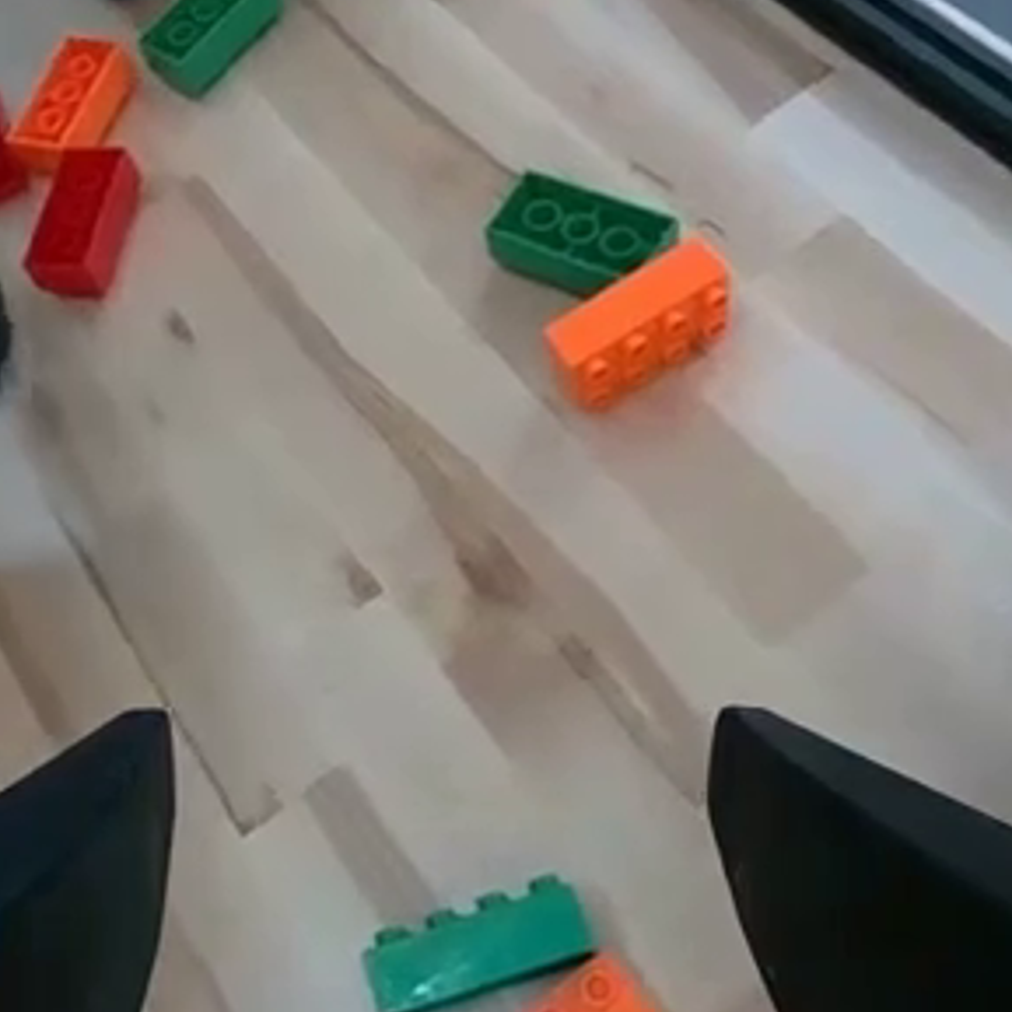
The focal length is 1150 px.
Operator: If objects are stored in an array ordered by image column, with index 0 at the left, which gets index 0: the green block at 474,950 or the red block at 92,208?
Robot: the red block
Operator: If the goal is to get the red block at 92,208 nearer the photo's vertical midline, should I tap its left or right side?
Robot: left
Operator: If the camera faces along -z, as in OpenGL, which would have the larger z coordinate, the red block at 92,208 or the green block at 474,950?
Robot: the green block
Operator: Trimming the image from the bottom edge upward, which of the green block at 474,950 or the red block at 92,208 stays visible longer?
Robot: the red block
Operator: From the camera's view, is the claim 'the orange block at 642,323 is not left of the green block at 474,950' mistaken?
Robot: no
